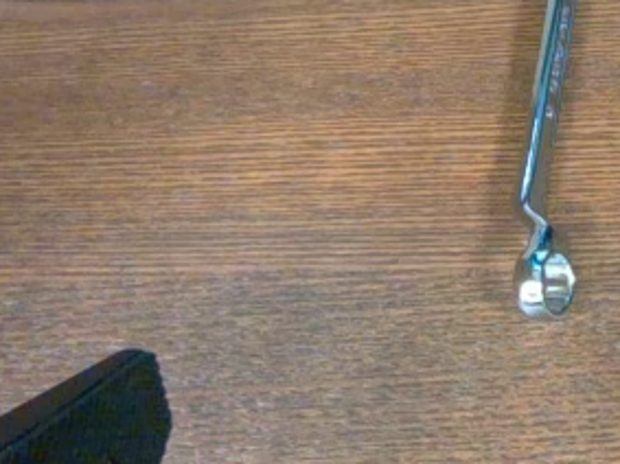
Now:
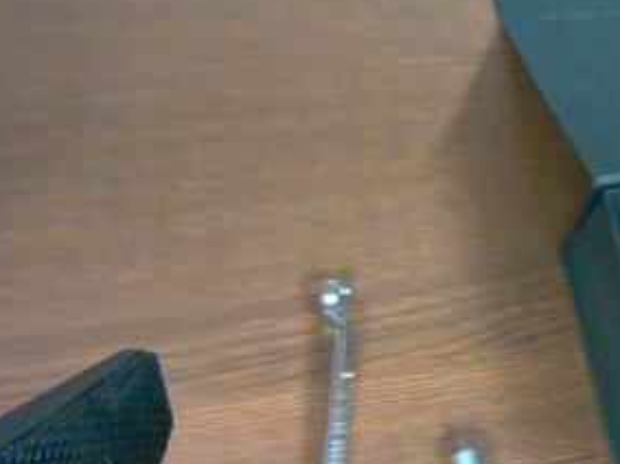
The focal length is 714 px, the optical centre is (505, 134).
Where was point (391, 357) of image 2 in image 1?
out of view
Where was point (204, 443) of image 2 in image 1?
[378, 48]
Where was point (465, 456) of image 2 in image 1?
out of view
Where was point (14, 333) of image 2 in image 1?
out of view
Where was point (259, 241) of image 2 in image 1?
out of view
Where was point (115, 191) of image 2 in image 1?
out of view
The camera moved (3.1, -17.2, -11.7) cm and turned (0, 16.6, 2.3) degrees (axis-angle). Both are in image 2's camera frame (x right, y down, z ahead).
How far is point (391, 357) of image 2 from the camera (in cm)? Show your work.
Match in image 1: out of view, so can't triangulate
Depth by eye ≈ 36.8 cm
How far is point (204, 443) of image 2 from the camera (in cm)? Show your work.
Match in image 1: (378, 48)
Lens distortion: small
Corrected for the turn = (378, 48) rotated by (0, -16.6, -2.3) degrees = (142, 49)
Disparity in y = 49 − 443 = -394 px
Pixels from centre = 49 − 134 = -85 px
Depth = (focal length × move down − pixels from centre × move ahead) ÷ disparity = (714 × (-17.2) − (-85) × (-11.7)) ÷ (-394) = (-12280.8 − 994.5) ÷ (-394) = -13275.3 ÷ (-394) = 33.7 cm
